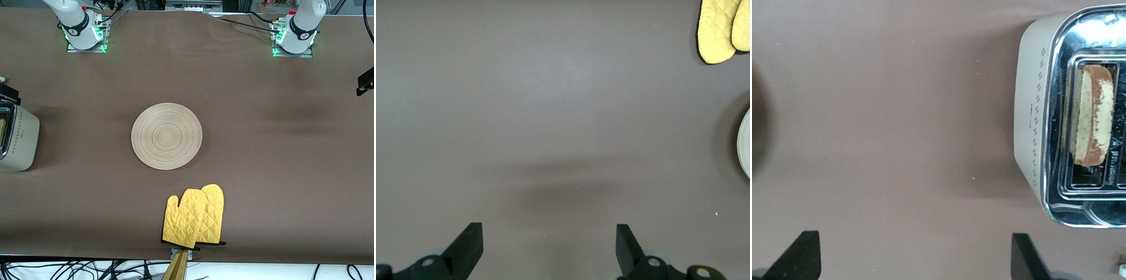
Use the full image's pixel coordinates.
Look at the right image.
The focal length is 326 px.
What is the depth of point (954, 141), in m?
0.536
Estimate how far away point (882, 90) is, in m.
0.519
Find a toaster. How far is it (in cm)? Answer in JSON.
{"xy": [1034, 112], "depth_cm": 38.8}
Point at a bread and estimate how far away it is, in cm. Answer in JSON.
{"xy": [1093, 115], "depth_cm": 33.7}
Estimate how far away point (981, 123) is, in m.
0.529
